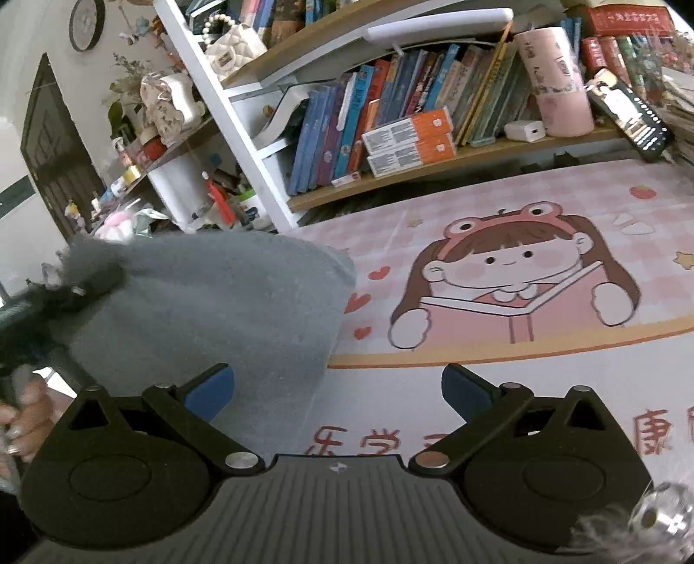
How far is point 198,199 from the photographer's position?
36.14 inches

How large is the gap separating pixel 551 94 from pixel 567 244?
25.2cm

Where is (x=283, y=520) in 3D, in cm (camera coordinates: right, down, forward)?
(-0.8, 3.5, 4.0)

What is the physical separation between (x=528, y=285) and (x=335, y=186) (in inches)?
17.38

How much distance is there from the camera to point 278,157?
2.091 feet

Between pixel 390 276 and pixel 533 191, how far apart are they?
22.0cm

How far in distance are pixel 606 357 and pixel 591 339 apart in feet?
0.060

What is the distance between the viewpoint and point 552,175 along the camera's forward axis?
34.6 centimetres

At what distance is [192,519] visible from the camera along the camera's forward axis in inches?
1.47

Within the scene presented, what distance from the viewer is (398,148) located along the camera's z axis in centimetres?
47.6

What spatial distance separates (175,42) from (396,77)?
16.90 inches

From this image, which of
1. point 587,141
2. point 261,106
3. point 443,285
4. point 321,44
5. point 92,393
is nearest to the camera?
point 92,393

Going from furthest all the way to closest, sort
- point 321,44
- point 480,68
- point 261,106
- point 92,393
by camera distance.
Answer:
point 261,106 → point 321,44 → point 480,68 → point 92,393

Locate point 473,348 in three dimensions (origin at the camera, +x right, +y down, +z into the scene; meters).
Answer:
(0.092, 0.040, 0.201)

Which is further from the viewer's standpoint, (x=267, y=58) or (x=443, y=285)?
(x=267, y=58)

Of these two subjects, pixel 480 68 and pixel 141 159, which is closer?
pixel 480 68

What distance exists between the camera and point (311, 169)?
622mm

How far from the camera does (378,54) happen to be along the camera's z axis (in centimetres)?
51.5

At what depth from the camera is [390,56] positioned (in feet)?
1.429

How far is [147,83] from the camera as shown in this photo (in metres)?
0.507

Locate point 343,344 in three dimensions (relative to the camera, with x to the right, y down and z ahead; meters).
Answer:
(0.006, 0.046, 0.268)

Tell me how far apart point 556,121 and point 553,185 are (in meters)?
0.112

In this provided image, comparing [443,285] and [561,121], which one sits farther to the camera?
[561,121]
